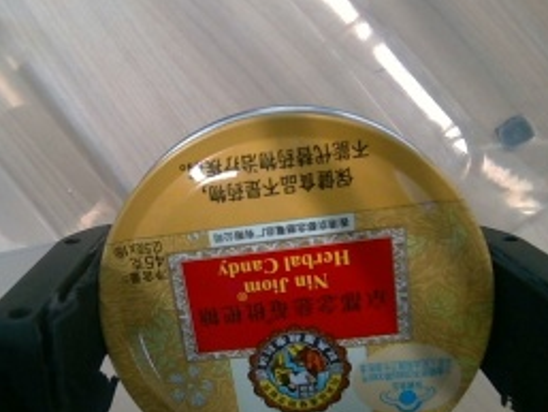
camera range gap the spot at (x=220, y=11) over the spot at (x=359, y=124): 3.9 in
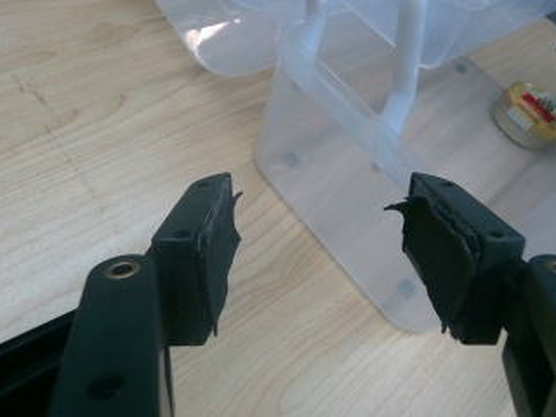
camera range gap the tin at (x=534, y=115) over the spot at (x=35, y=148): 4.0 in
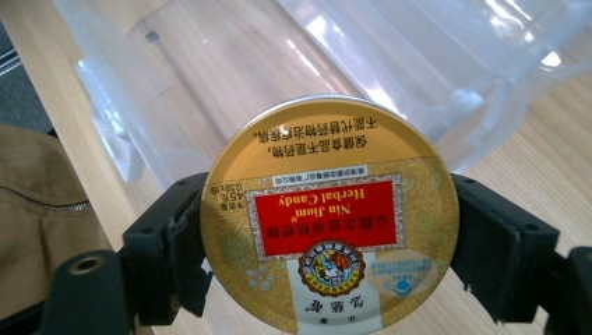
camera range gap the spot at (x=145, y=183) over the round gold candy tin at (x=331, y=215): 7.8 in
